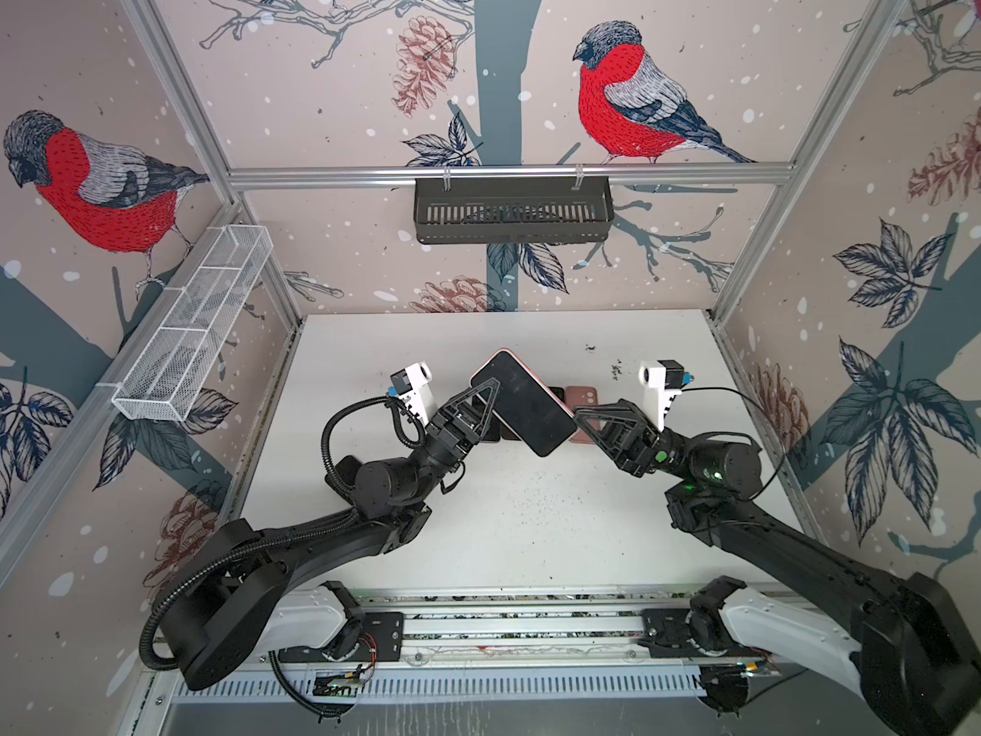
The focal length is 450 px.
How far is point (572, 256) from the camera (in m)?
1.167
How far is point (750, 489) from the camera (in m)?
0.533
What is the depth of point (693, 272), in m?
1.200
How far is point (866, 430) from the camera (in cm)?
78.4
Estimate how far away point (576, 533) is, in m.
0.862
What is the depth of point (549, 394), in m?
0.584
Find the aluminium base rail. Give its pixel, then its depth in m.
(446, 631), 0.755 m
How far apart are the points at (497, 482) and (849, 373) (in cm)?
69.3
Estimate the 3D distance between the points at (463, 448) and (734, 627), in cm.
45.7
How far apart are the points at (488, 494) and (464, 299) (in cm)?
57.1
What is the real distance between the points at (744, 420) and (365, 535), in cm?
90.9
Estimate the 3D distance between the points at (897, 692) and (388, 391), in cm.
61.6
